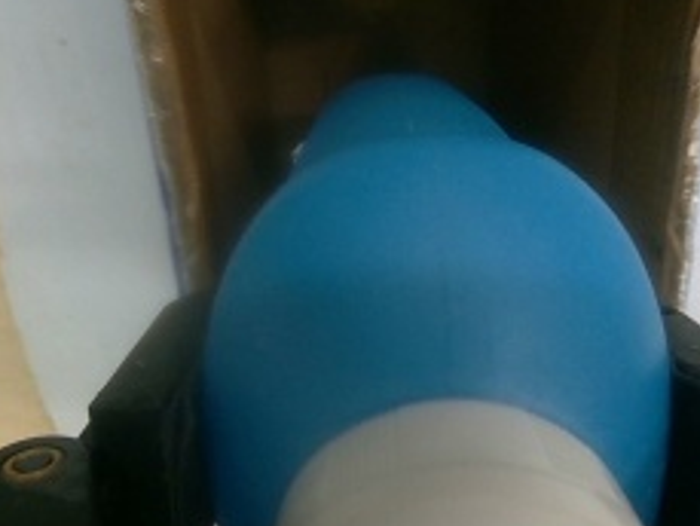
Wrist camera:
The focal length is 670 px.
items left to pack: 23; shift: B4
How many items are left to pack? 23 items
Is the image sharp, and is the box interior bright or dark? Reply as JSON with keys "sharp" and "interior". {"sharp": false, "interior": "dark"}
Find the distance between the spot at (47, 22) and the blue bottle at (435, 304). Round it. 27 centimetres.
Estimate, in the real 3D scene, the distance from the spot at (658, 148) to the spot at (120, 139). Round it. 23 centimetres.
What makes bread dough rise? Yeast
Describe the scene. A smooth, rounded blue object with a pale grey-white part at the near end fills the middle of the view, between dark gripper jaws. Behind it is a dark, brown-walled space that looks like the inside of a box. A pale surface shows on the left.
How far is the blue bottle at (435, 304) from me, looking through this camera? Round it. 7 centimetres.
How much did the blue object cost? Can't tell from the photo.
